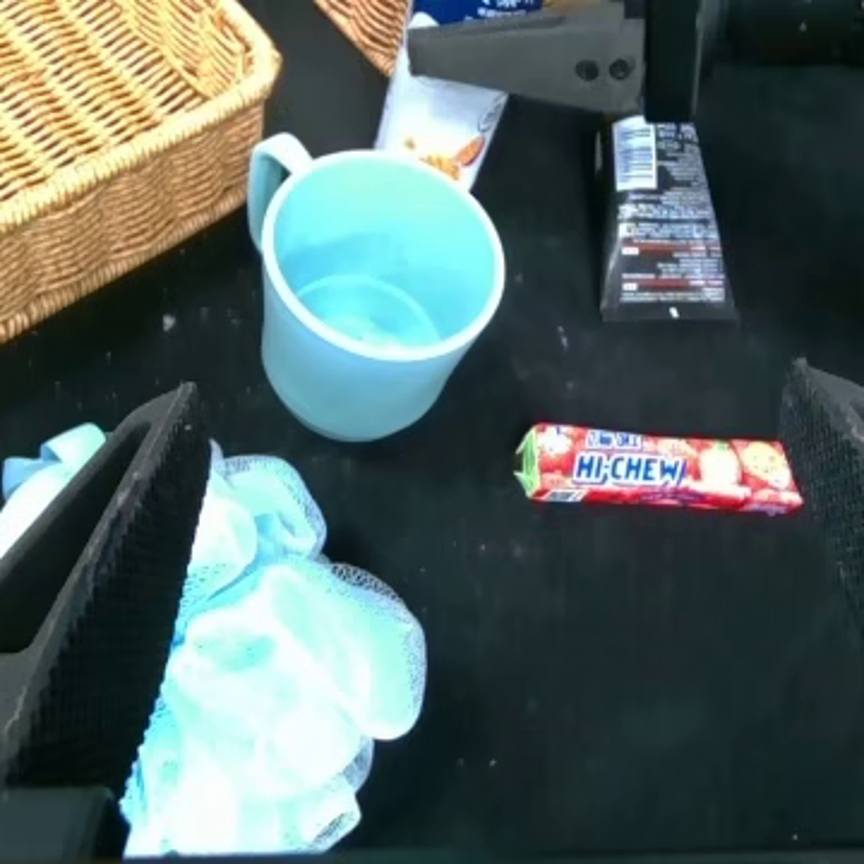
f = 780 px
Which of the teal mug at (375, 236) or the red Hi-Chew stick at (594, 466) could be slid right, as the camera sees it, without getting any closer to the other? The red Hi-Chew stick.
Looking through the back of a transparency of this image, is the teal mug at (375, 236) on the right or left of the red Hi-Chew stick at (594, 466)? Right.
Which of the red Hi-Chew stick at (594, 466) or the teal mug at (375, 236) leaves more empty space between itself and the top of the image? The red Hi-Chew stick.
